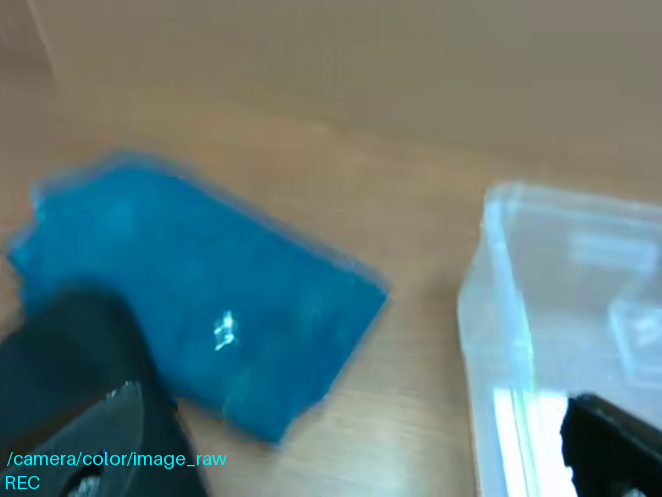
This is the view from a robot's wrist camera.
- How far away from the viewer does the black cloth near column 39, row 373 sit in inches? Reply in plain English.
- Roughly 12.7 in.
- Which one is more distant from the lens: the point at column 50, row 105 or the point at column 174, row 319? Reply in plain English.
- It's the point at column 50, row 105.
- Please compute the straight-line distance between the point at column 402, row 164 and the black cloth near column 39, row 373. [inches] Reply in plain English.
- Around 18.0 in, point to point.
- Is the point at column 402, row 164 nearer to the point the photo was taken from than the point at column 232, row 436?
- No
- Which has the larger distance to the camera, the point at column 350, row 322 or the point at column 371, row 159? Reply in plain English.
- The farther one is the point at column 371, row 159.
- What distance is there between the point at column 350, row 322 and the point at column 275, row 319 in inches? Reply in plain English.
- About 2.7 in apart.
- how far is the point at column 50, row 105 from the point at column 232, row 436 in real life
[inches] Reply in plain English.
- Approximately 19.9 in.
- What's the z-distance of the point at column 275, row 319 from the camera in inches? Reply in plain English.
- About 14.8 in.
